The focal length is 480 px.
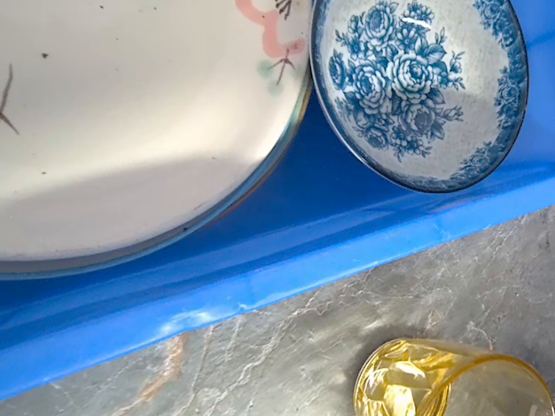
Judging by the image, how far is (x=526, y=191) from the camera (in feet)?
0.625

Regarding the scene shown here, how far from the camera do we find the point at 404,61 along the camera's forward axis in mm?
265

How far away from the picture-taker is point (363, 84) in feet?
0.856

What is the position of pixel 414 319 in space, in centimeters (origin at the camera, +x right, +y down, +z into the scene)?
(8.5, 6.5, 28.7)

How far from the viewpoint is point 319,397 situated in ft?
0.899

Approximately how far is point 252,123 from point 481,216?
0.347 feet

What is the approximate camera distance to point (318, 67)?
0.213 metres

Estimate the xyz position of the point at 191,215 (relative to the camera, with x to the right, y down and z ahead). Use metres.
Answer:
(-0.031, 0.003, 0.213)

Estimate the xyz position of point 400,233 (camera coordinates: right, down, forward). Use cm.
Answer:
(4.7, 0.9, 17.8)

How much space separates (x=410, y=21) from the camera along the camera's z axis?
24.9 centimetres

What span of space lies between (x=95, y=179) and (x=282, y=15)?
0.101 m

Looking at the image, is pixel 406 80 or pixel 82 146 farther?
pixel 406 80

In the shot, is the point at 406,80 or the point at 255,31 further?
the point at 406,80

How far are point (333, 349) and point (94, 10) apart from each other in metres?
0.186

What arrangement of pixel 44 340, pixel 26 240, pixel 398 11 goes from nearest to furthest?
pixel 44 340 → pixel 26 240 → pixel 398 11

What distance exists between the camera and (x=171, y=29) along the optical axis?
0.745ft

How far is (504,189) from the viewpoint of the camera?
0.650 feet

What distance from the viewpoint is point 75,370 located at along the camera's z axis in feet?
0.521

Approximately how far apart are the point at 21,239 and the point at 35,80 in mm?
57

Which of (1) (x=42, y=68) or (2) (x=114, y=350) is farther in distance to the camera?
(1) (x=42, y=68)

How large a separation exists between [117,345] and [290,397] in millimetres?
136

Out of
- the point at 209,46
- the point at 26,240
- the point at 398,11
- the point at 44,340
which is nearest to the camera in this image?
the point at 44,340

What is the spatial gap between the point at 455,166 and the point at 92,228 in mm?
161
